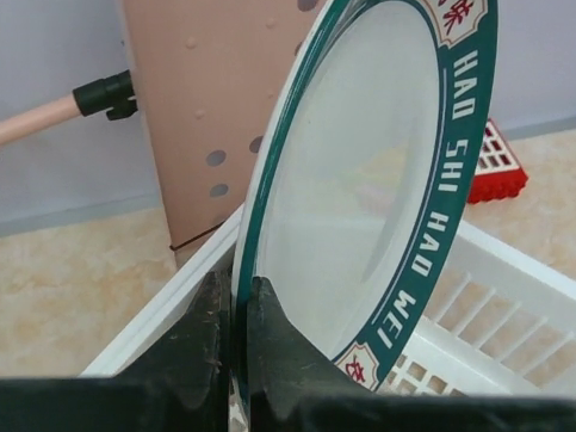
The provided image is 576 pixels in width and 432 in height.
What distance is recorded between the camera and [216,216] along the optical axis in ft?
1.65

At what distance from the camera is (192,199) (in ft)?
1.58

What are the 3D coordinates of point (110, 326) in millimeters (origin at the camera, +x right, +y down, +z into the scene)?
(-173, 107, 485)

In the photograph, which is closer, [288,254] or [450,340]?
[288,254]

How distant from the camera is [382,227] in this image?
25.2cm

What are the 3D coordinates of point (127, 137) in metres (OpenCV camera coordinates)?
(-0.165, -0.080, 0.516)

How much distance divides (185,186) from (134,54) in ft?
0.48

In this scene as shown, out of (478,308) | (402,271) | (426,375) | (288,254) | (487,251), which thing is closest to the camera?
(288,254)

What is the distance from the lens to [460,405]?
0.111 ft

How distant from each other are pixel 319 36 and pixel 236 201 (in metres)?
0.40

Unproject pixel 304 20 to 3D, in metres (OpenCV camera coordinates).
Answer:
(0.012, -0.152, 0.407)

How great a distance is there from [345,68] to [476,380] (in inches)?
15.06

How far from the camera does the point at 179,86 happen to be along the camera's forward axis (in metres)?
0.39

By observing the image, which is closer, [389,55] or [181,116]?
[389,55]

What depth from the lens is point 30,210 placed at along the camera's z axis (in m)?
0.56

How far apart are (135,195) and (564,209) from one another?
489 mm

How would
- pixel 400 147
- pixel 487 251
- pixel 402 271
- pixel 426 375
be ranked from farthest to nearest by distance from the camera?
pixel 426 375, pixel 487 251, pixel 402 271, pixel 400 147

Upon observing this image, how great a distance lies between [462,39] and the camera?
0.749ft

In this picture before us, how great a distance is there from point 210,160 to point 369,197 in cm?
25.9

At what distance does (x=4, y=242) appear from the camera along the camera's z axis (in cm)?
52.8

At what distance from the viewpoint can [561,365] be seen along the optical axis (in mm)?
420

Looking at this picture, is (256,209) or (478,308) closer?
(256,209)

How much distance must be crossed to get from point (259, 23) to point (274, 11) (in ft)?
0.05
